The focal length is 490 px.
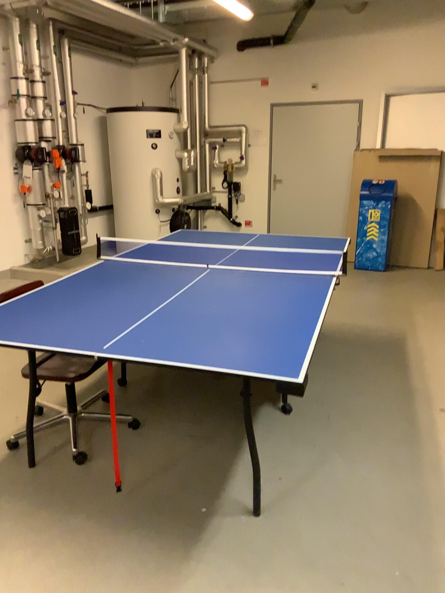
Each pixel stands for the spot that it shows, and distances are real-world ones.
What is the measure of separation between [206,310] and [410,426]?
1349 millimetres

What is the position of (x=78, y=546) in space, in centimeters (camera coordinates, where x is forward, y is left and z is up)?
(188, 54, -98)

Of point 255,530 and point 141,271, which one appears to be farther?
point 141,271

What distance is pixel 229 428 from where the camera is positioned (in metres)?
2.68

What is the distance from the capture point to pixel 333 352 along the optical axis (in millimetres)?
3619

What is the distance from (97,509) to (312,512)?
0.91 m

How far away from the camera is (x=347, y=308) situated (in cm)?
459

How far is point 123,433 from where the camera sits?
8.53ft

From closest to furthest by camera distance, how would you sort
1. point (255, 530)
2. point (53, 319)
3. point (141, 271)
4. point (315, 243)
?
point (255, 530) < point (53, 319) < point (141, 271) < point (315, 243)

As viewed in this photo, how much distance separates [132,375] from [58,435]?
2.38 feet

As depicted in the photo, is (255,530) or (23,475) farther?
(23,475)

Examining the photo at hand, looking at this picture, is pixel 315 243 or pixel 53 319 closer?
pixel 53 319

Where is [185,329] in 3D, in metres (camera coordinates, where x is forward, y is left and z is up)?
(2.01, 0.15, -0.16)

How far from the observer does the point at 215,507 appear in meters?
2.09

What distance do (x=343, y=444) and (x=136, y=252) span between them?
5.58 ft

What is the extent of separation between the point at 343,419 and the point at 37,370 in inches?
65.4

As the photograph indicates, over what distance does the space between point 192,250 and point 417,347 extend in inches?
74.2

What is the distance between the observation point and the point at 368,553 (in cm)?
184

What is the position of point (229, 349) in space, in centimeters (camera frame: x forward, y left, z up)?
(181, -3, -22)

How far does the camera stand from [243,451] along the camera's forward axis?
8.13 feet

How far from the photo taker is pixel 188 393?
3.06 metres

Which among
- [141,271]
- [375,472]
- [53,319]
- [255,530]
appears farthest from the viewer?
[141,271]

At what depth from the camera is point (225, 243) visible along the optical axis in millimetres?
3086
